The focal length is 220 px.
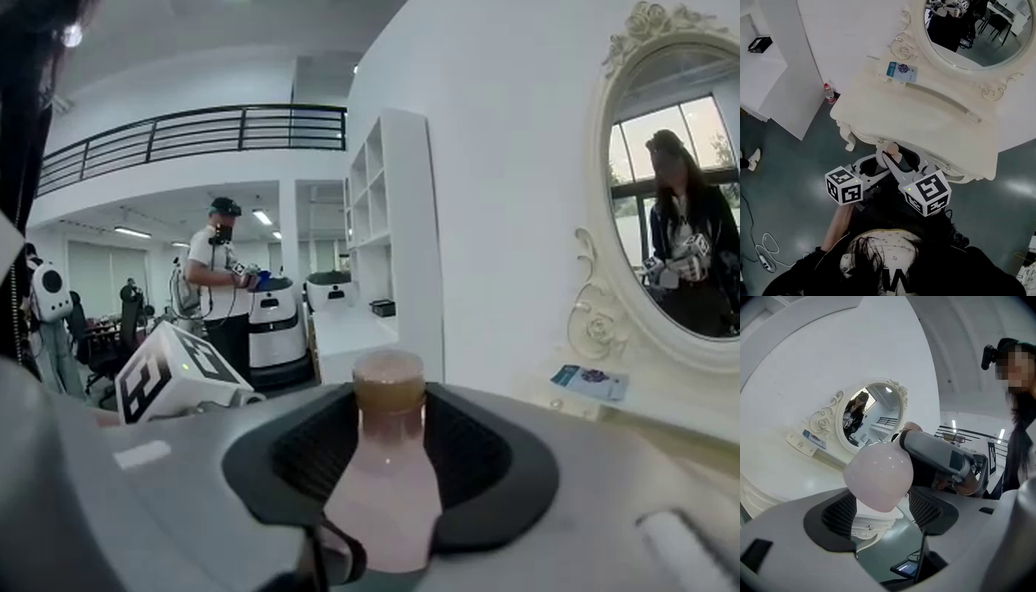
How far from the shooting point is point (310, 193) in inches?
133.40

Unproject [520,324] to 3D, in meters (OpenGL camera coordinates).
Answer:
(0.458, -0.099, -0.605)

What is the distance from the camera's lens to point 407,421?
0.335ft

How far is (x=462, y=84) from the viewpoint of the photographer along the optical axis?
2.067 feet

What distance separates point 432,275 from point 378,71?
6.422 feet

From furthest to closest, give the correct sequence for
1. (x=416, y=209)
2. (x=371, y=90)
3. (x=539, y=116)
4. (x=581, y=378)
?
1. (x=371, y=90)
2. (x=416, y=209)
3. (x=539, y=116)
4. (x=581, y=378)

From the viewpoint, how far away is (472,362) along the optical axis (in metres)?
0.88

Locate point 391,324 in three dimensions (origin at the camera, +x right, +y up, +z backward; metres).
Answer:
(0.126, -0.168, -1.285)

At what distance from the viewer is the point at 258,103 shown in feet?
9.00

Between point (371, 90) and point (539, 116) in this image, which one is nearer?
point (539, 116)

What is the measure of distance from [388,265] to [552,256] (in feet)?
4.08

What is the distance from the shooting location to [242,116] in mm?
2591

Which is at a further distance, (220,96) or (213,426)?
(220,96)

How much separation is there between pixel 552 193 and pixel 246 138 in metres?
3.78

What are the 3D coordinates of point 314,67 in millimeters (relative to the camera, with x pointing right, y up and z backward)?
(-1121, 4083, -2860)

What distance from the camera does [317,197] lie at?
363.6 centimetres

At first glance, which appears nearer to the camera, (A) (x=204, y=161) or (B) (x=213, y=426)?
(B) (x=213, y=426)

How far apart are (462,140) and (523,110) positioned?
1.051 ft

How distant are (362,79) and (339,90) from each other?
5.646ft

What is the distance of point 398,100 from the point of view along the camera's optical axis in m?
1.20

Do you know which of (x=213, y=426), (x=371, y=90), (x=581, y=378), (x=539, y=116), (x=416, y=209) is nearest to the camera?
(x=213, y=426)

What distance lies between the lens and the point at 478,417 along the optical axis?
7.2 centimetres

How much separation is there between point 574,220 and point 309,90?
181.86 inches
